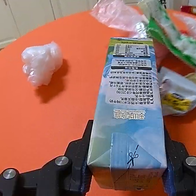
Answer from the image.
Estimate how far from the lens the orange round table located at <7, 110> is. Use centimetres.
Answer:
around 26 centimetres
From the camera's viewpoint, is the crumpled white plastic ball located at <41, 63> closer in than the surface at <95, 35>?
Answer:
yes
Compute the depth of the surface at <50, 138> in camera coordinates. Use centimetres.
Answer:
around 21 centimetres
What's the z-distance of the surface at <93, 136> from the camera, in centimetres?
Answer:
around 10 centimetres
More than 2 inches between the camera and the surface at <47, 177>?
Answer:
yes
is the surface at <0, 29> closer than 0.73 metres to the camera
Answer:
no
